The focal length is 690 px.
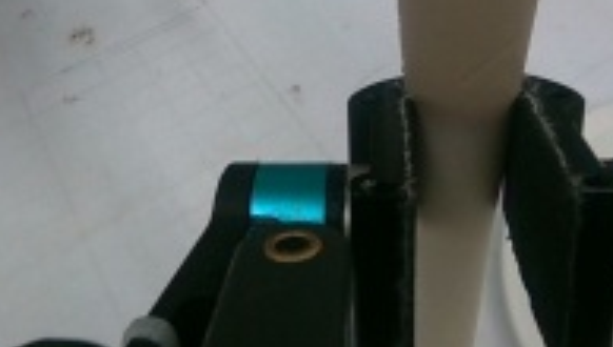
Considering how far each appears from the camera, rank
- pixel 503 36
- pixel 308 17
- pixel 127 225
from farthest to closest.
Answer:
1. pixel 308 17
2. pixel 127 225
3. pixel 503 36

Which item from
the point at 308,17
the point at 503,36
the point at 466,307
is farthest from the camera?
the point at 308,17

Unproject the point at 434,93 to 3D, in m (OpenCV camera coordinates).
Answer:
(0.018, -0.011, 0.093)

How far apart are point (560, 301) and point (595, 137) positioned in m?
0.273

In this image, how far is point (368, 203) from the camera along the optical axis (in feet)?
0.255

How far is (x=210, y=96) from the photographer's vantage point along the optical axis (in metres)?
0.409

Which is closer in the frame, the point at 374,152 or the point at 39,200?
the point at 374,152

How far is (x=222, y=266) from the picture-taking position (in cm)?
8.2

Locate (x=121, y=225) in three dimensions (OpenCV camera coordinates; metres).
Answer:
(-0.093, 0.026, 0.366)

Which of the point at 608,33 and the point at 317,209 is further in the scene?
the point at 608,33

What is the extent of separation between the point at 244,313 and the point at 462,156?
51mm

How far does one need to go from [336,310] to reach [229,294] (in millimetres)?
10

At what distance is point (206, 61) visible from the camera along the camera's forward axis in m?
0.426

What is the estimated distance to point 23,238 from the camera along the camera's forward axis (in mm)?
373

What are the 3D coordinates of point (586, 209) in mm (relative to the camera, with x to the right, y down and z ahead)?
(31, 4, 73)

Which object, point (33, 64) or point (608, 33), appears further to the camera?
point (33, 64)

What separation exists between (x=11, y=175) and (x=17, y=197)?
0.017m

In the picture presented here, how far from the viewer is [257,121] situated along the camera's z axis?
392 millimetres

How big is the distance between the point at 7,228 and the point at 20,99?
0.307 feet

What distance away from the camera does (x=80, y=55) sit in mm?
448

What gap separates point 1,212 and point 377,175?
0.348 metres

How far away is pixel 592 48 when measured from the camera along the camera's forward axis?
37.4cm

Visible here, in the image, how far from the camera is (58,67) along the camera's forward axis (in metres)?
0.444
